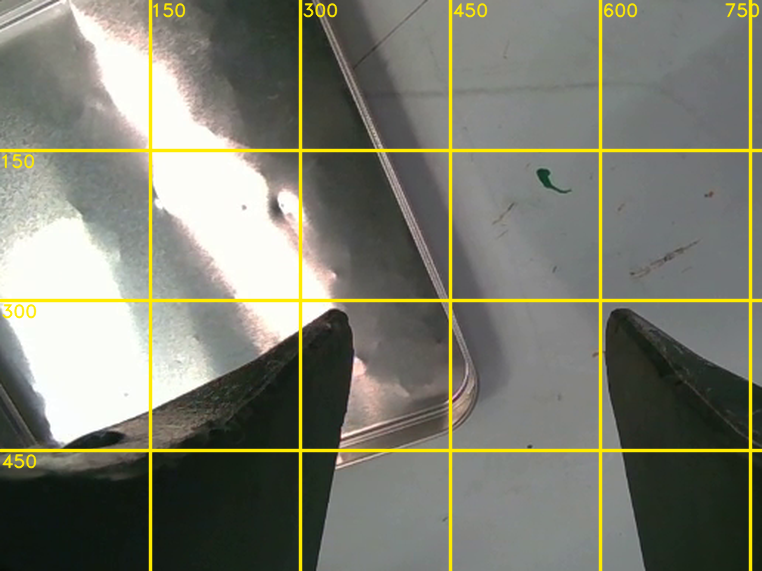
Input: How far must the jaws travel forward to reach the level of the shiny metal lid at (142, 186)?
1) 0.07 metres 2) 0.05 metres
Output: 1
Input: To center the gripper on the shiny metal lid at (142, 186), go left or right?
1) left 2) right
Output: 1
